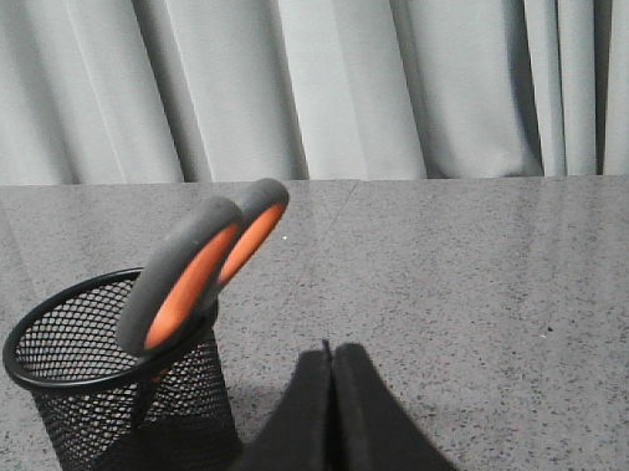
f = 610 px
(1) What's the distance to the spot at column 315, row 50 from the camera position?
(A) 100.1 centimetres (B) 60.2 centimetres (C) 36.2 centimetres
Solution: B
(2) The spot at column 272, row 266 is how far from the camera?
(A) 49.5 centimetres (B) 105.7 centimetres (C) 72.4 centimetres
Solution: A
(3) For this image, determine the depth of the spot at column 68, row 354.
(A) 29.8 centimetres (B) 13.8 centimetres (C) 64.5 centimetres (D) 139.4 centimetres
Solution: A
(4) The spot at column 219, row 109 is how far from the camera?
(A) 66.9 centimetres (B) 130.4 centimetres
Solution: A
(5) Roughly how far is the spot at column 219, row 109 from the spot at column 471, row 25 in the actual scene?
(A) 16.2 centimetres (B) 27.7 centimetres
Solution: B
